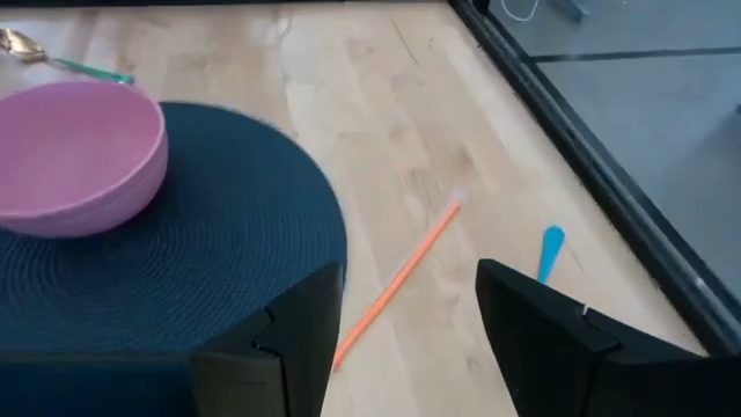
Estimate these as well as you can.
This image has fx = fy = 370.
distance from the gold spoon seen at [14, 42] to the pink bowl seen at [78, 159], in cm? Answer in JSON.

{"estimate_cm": 26.7}

